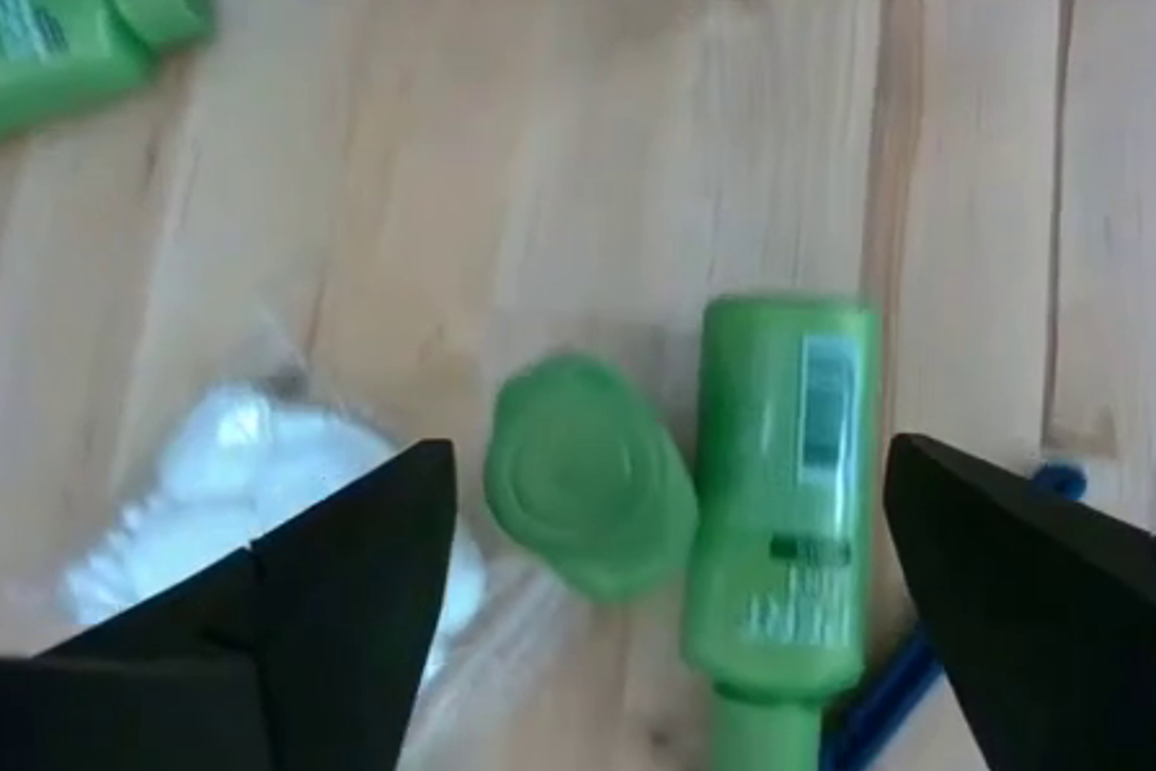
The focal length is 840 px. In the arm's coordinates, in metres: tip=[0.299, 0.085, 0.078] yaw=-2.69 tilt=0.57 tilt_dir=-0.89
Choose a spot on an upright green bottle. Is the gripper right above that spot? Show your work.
Upright green bottle: pixel (587, 473)
Spot straight below the gripper: (692, 481)
Gap right in the image ≈ -0.013 m
Gap up in the image ≈ 0.001 m
Image right, in the arm's axes = (cos(yaw), sin(yaw)) = (cos(-2.69), sin(-2.69)) = (-0.900, -0.436)
Image up, in the arm's axes = (-sin(yaw), cos(yaw)) = (0.436, -0.900)
Move = gap right × image right + gap up × image up = -0.013 × (-0.900, -0.436) + 0.001 × (0.436, -0.900) = (0.012, 0.005) m
New position = tip + move = (0.299, 0.085) + (0.012, 0.005) = (0.311, 0.090) m
Length of the move = √(0.012² + 0.005²) = 0.013 m
Lined up (within 0.02 m)? 0.013 < 0.02, so yes
